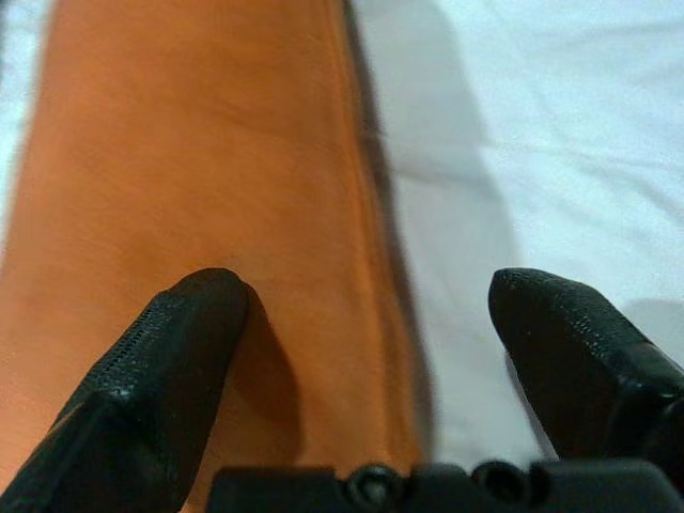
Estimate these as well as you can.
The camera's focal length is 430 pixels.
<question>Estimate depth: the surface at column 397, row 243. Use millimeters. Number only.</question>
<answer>159</answer>
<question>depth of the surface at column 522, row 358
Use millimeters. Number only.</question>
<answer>93</answer>
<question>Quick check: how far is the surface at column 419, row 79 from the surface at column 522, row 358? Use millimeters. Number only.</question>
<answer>130</answer>
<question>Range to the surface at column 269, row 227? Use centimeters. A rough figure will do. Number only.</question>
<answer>11</answer>
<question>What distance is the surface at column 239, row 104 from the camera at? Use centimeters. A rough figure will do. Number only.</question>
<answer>13</answer>
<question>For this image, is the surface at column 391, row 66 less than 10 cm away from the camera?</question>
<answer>No</answer>
